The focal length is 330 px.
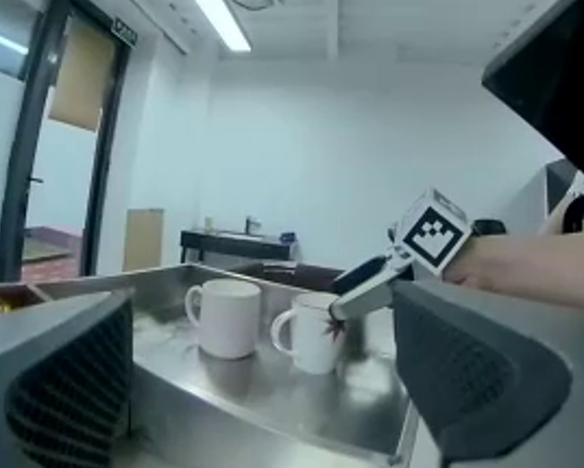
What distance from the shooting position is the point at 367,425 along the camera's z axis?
0.349 metres

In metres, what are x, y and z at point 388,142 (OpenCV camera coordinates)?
(0.950, -0.843, 3.049)

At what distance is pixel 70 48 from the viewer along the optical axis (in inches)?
73.22

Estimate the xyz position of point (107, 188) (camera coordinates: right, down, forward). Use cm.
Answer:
(-159.6, -32.9, 259.9)

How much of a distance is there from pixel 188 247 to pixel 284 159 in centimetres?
123.1

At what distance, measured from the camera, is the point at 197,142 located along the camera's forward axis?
3132 millimetres

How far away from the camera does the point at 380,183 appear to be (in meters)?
3.101

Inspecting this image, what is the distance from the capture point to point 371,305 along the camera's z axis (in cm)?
41.8

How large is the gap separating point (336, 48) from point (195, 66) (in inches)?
58.85

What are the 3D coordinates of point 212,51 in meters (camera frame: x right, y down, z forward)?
(-0.831, -1.898, 3.001)

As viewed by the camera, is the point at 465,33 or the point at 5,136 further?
the point at 465,33

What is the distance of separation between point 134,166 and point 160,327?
2406mm

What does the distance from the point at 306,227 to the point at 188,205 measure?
119.0cm

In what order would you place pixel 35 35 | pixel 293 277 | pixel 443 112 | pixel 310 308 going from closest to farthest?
pixel 310 308
pixel 293 277
pixel 35 35
pixel 443 112

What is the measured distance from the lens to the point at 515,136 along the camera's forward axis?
114.38 inches

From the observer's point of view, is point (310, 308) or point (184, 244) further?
point (184, 244)

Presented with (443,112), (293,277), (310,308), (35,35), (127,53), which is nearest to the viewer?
(310,308)

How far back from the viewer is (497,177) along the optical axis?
297.4cm

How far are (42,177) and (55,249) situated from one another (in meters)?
0.611

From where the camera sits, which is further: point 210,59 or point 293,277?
point 210,59

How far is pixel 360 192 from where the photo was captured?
312.6cm

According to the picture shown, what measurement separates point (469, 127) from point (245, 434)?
344.1 cm

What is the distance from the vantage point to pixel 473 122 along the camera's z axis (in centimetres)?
294.0
